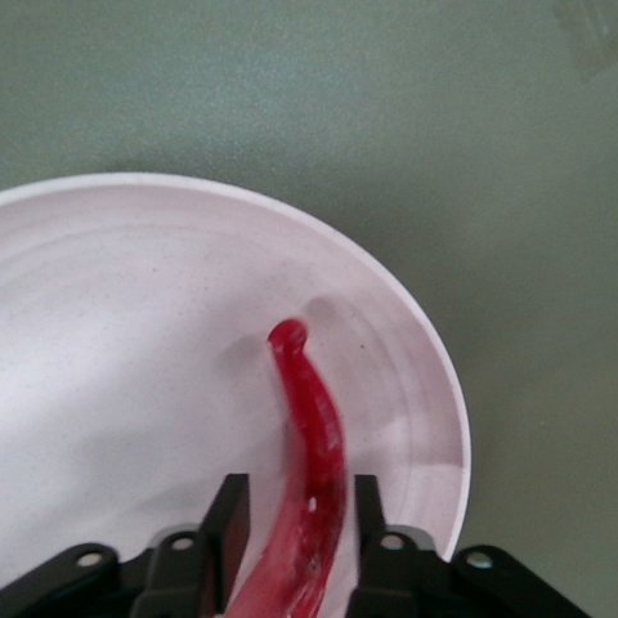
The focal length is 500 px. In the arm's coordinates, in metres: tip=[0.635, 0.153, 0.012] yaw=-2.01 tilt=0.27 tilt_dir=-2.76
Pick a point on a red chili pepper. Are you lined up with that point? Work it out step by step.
Red chili pepper: pixel (283, 586)
Where the gripper would land: (299, 498)
Offset right in the image ≈ -0.008 m
Offset up in the image ≈ -0.020 m
Image right, in the arm's axes = (cos(yaw), sin(yaw)) = (cos(-2.01), sin(-2.01)) = (-0.425, -0.905)
Image up, in the arm's axes = (-sin(yaw), cos(yaw)) = (0.905, -0.425)
Move = offset right × image right + offset up × image up = -0.008 × (-0.425, -0.905) + (-0.020) × (0.905, -0.425) = (-0.015, 0.016) m
New position = tip + move = (0.635, 0.153) + (-0.015, 0.016) = (0.620, 0.169) m
Length of the move = √((-0.015)² + 0.016²) = 0.022 m
Lined up (within 0.02 m)? 0.022 ≥ 0.02, so no
